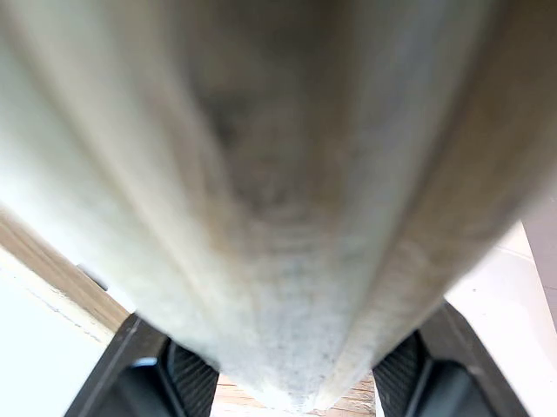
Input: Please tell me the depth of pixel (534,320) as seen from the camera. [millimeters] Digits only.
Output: 281
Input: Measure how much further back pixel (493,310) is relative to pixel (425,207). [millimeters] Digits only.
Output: 254
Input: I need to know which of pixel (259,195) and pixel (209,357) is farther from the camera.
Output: pixel (209,357)
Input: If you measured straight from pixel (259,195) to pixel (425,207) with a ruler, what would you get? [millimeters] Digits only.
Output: 27
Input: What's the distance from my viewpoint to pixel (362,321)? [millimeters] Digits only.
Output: 56
